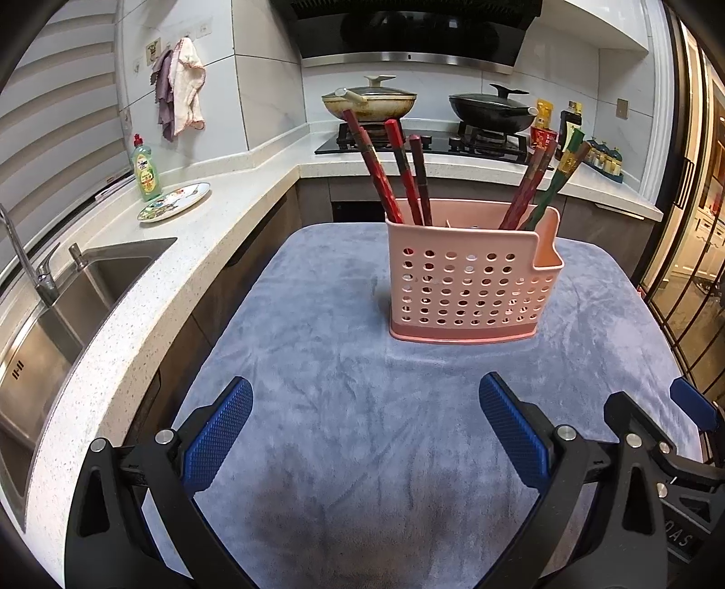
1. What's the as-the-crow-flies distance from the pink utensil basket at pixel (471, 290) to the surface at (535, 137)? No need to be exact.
approximately 43 inches
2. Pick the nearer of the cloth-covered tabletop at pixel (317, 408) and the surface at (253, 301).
the cloth-covered tabletop at pixel (317, 408)
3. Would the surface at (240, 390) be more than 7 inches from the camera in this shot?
no
